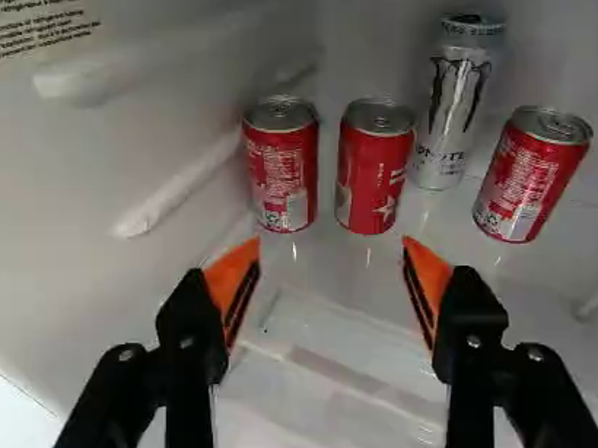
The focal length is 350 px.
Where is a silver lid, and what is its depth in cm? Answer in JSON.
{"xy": [379, 117], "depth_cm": 25.4}
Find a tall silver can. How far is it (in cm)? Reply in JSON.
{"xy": [464, 59], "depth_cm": 26.7}
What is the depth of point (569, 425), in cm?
9.4
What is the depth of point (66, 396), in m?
0.196
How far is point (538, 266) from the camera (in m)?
0.419
